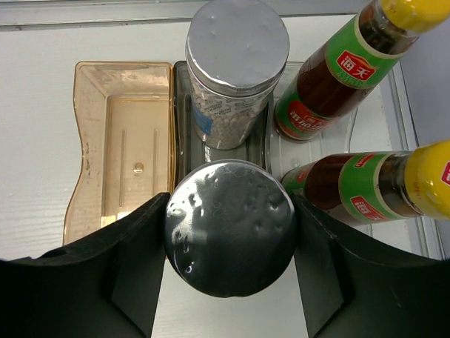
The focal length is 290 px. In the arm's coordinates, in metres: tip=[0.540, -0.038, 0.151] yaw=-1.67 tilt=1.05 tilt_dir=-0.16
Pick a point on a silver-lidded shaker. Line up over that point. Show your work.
Silver-lidded shaker: at (230, 227)
Spot straight below the gripper: (229, 199)
Offset right in the image: about -0.002 m
Offset up in the image: about -0.013 m
Image right, in the arm's axes = (cos(yaw), sin(yaw)) = (cos(-1.67), sin(-1.67)) = (-0.099, -0.995)
Image up, in the arm's axes = (-sin(yaw), cos(yaw)) = (0.995, -0.099)
Move = offset right * image right + offset up * image up = -0.002 * (-0.099, -0.995) + (-0.013) * (0.995, -0.099) = (-0.013, 0.003) m
Target = tip + move = (0.540, -0.038) + (-0.013, 0.003) = (0.527, -0.035) m
Distance to move = sqrt((-0.013)^2 + 0.003^2) = 0.013 m
Lined up to begin with (within 0.02 m)? 0.013 < 0.02, so yes
